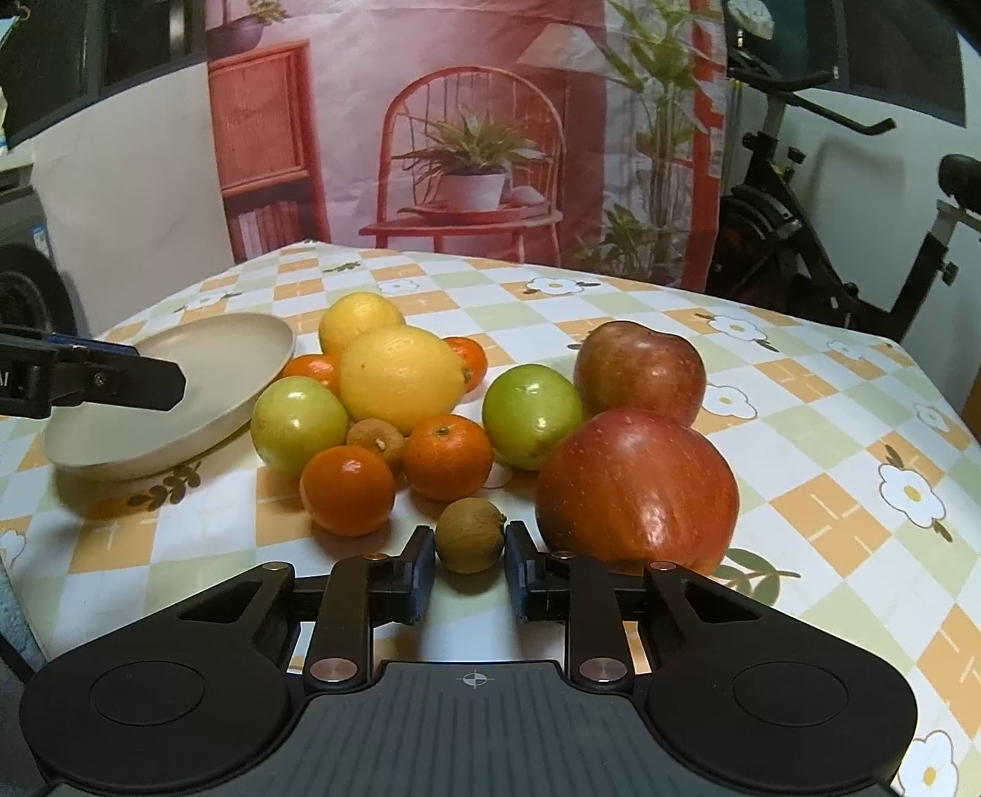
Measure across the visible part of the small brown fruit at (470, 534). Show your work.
Real size ~ 2.6 cm
Edges: (470, 497), (470, 574)
Size in pixels = 574 - 497 = 77 px
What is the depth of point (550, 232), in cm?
100.5
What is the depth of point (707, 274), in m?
1.18
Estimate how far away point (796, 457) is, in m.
0.21
